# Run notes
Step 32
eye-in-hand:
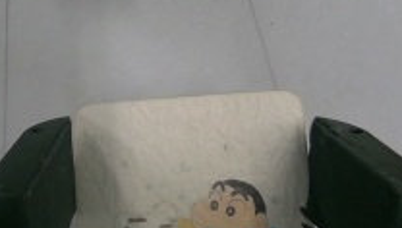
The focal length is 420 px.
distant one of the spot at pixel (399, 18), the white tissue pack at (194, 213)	the spot at pixel (399, 18)
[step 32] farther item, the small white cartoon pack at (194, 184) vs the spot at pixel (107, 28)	the spot at pixel (107, 28)
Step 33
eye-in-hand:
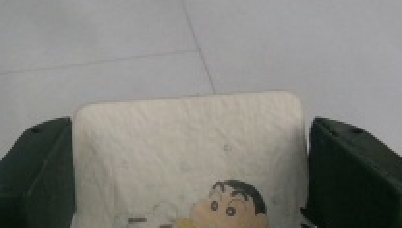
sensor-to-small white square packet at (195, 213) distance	9 cm
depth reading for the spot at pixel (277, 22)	21 cm
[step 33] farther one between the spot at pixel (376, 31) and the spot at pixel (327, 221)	the spot at pixel (376, 31)
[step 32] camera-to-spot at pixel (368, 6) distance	17 cm
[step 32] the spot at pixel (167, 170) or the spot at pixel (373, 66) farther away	the spot at pixel (373, 66)
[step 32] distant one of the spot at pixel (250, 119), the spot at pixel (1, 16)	the spot at pixel (1, 16)
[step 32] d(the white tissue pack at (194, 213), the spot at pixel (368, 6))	13 cm
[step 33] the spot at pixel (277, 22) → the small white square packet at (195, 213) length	15 cm
